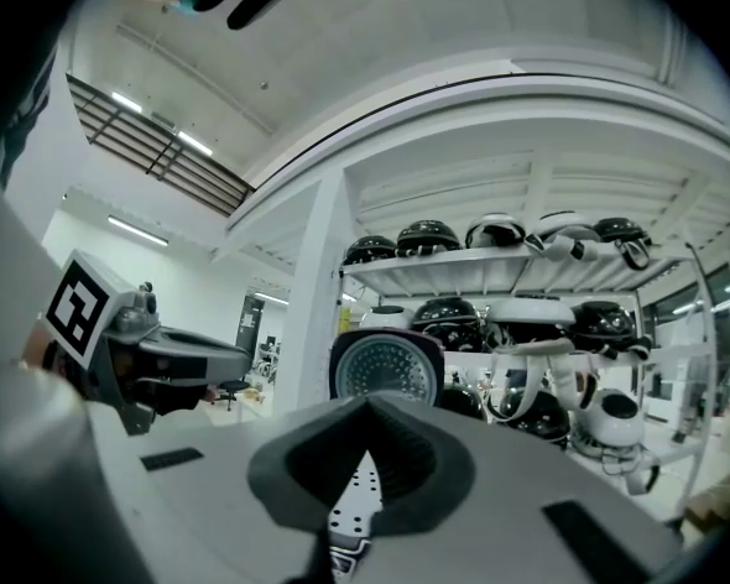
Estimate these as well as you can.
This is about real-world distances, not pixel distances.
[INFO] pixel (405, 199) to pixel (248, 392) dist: 2512 mm
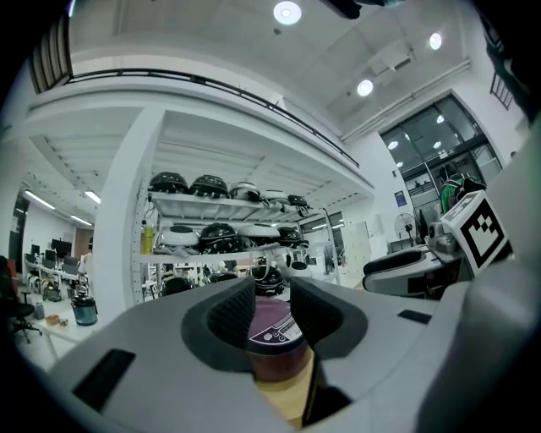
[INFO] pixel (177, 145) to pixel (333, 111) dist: 5280 mm
